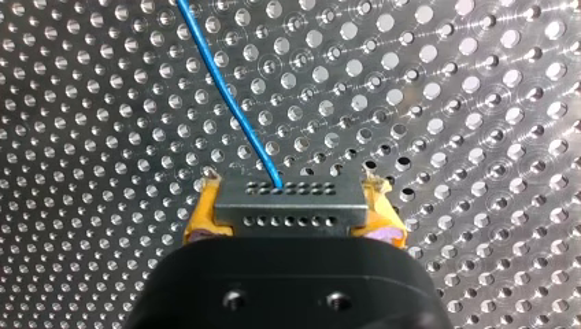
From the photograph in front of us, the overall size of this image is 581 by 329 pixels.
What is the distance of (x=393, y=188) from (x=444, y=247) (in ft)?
0.160

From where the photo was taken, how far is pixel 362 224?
0.113 m

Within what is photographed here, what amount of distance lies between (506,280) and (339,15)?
18.6cm

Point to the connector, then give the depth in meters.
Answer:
(288,203), 0.113 meters

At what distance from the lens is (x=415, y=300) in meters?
0.074

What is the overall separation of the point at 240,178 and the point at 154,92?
0.176 meters

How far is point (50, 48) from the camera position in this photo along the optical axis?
286 mm

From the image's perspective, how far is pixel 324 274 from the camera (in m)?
0.079

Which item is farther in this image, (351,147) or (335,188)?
(351,147)

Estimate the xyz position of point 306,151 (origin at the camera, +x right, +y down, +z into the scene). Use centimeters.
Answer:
(0.9, -1.5, 25.9)

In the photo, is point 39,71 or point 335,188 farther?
point 39,71

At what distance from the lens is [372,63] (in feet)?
0.758

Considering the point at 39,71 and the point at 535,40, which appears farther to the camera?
the point at 39,71

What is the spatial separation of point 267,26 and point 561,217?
0.198m

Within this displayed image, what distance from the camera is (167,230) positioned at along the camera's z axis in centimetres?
31.0

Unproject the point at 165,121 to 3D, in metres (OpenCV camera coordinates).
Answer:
(-0.086, -0.037, 0.281)

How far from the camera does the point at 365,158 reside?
25.1cm

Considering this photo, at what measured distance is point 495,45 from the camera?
0.212 metres
